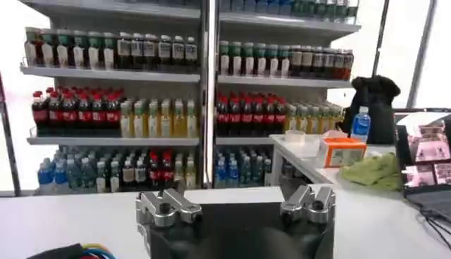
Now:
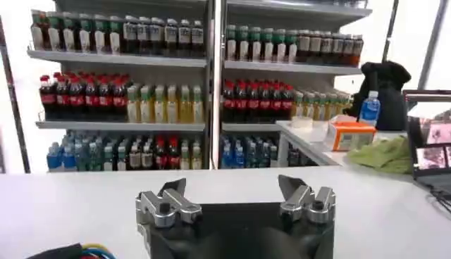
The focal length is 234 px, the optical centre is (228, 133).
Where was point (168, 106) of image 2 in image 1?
[161, 121]
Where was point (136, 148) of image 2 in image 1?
[129, 163]
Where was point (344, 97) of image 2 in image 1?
[336, 110]
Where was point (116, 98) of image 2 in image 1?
[110, 114]
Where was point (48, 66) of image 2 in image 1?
[41, 82]
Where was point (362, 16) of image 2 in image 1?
[351, 32]
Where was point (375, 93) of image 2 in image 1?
[366, 108]
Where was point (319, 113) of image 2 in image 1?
[312, 126]
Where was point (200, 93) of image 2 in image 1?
[194, 108]
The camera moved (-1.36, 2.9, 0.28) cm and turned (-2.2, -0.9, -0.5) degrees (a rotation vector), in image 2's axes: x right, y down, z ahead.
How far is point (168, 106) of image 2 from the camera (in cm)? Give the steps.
Match in image 1: (161, 121)
Lens distortion: small
Corrected for the turn = (161, 121) rotated by (2.2, 0.9, 0.5) degrees = (165, 111)
Parallax in y = 111 - 106 = 5 px, too small to triangulate
Estimated depth ≈ 132.0 cm
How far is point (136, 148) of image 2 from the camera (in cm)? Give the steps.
Match in image 1: (129, 163)
Lens distortion: small
Corrected for the turn = (129, 163) rotated by (2.2, 0.9, 0.5) degrees = (133, 153)
Parallax in y = 153 - 148 = 5 px, too small to triangulate
Estimated depth ≈ 135.4 cm
